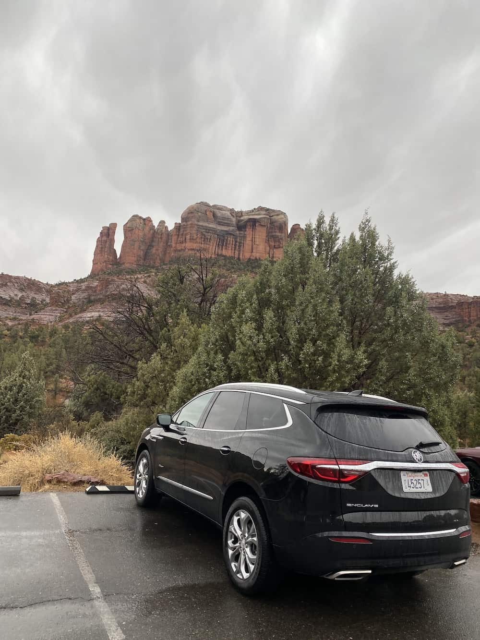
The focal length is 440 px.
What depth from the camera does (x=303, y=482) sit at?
3199 mm

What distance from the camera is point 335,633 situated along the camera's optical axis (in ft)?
9.74

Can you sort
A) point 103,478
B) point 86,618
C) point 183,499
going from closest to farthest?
point 86,618
point 183,499
point 103,478

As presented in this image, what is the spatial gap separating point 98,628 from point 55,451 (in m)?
5.70

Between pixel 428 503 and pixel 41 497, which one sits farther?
pixel 41 497

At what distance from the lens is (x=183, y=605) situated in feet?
10.6

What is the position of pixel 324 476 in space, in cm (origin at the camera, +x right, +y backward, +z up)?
(61, -315, -113)

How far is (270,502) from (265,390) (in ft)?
3.73

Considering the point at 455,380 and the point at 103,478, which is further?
the point at 455,380

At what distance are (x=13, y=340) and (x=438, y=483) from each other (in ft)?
258

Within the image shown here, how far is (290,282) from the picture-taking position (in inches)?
557

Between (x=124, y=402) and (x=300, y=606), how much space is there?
20.0m

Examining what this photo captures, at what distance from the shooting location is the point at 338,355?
1142 centimetres

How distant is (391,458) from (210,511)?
6.27 ft

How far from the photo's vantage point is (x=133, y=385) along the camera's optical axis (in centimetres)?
1972

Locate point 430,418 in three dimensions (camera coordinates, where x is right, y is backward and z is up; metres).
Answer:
(5.38, -12.31, -2.79)

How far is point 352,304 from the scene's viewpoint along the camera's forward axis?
13.7 metres

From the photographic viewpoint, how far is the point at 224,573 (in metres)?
3.89

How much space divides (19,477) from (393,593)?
19.3 feet

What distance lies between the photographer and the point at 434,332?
44.6 feet

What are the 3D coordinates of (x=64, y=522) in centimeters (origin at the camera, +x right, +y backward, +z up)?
(-205, -509, -236)

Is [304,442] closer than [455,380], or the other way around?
[304,442]

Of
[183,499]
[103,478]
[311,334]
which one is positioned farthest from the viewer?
[311,334]
